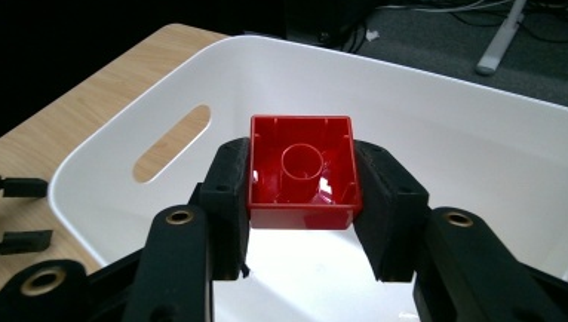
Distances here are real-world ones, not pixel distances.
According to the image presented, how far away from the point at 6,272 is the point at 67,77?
0.72 m

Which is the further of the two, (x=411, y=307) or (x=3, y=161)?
(x=3, y=161)

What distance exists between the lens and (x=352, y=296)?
0.26 meters

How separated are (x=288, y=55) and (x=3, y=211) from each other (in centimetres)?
38.1

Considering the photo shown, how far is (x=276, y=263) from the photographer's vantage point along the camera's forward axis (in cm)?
28.1

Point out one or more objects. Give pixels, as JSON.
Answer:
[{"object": "red block", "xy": [301, 172]}]

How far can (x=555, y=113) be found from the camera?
0.16 meters

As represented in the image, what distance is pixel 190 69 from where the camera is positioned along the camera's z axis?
240 mm

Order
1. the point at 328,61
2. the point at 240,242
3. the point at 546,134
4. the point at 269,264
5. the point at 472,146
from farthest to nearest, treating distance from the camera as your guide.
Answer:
the point at 269,264, the point at 328,61, the point at 472,146, the point at 546,134, the point at 240,242

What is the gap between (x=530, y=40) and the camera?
4.783ft

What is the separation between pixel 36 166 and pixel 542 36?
1.91 meters

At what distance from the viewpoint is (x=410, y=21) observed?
66.88 inches

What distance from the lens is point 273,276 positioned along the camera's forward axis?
27.4 cm

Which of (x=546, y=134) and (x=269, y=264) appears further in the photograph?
(x=269, y=264)

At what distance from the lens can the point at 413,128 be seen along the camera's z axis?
0.22 meters

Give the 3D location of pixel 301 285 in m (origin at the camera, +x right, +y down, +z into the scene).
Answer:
(0.014, 0.102, 0.266)

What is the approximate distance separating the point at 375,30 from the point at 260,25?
66.3 centimetres

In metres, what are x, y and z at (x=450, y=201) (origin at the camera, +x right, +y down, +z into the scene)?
(0.123, 0.030, 0.242)
